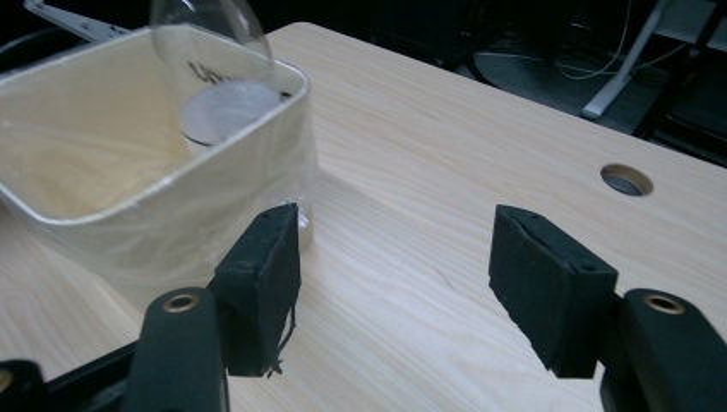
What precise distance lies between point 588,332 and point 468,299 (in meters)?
0.224

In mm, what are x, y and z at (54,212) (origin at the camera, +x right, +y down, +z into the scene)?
(-216, 4, 259)

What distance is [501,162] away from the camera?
1.298ft

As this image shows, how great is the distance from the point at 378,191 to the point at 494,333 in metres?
0.164

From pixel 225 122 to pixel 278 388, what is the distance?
170mm

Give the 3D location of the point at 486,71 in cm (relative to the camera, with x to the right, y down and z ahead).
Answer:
(57.5, -62.6, 173.3)

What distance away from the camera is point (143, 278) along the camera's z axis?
18.4 cm

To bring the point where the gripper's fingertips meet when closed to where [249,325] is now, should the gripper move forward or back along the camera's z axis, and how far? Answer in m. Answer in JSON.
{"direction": "back", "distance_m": 0.043}

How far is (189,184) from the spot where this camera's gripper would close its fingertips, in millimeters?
110

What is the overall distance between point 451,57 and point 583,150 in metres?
1.407

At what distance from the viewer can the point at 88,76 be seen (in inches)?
10.05

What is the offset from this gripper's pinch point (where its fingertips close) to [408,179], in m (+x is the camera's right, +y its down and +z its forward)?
(0.038, -0.033, 0.264)

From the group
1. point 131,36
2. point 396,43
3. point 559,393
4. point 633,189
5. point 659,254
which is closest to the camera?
point 559,393

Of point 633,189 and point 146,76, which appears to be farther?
point 633,189

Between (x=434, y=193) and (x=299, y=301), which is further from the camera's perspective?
(x=434, y=193)

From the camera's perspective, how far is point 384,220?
339mm

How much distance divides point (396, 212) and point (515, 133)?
0.190 metres

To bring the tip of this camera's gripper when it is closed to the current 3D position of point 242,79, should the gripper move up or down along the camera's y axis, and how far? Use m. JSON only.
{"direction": "up", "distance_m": 0.071}

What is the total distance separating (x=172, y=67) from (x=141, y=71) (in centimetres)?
12.9

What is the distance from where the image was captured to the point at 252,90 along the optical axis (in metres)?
0.196

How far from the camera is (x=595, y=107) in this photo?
4.849 ft

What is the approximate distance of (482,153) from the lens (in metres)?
0.404

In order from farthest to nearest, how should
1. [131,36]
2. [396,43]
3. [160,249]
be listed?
1. [396,43]
2. [131,36]
3. [160,249]

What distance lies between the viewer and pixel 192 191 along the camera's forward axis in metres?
0.178

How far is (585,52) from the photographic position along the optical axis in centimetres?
187.9

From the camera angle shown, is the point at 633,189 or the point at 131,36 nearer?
the point at 131,36

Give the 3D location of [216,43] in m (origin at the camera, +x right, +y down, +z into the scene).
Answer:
(-0.069, -0.077, 0.176)
